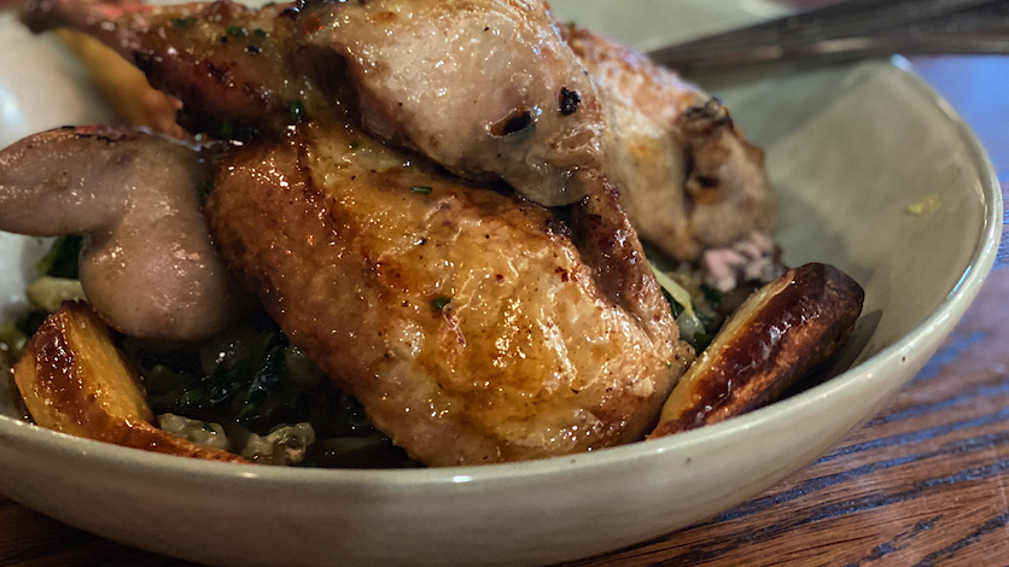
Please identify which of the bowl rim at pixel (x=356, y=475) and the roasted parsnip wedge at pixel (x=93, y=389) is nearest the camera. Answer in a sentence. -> The bowl rim is nearer.
